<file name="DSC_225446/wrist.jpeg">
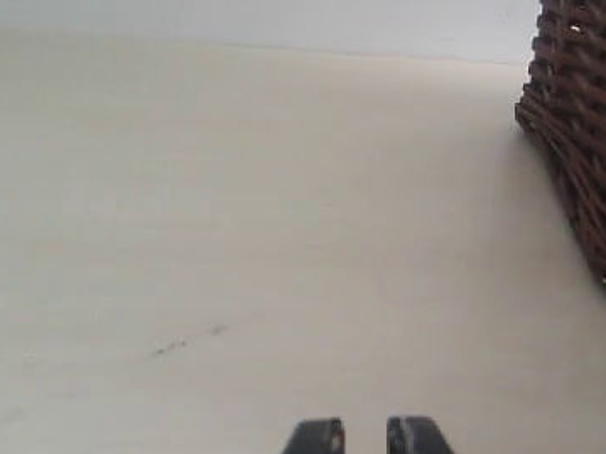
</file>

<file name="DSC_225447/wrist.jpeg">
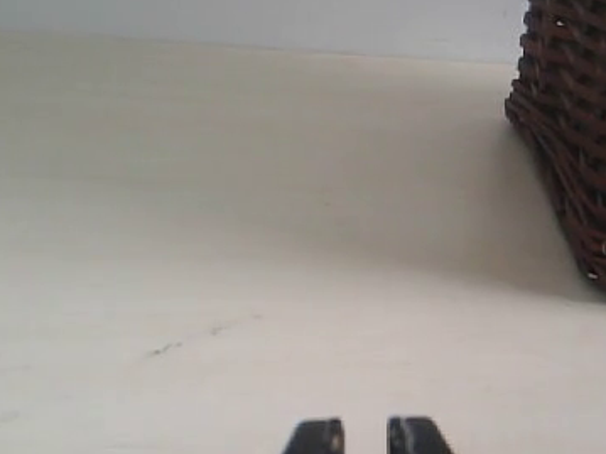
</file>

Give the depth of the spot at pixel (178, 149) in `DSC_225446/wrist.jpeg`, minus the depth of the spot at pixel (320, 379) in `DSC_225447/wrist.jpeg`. 17.3 centimetres
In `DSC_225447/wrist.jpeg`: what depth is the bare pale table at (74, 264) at ~41.9 centimetres
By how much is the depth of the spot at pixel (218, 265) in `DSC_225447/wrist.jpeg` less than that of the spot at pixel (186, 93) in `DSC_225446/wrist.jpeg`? 17.6 centimetres
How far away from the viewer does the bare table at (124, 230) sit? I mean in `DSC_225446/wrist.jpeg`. ~44.7 centimetres
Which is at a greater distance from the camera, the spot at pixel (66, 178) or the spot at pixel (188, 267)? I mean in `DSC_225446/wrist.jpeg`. the spot at pixel (66, 178)
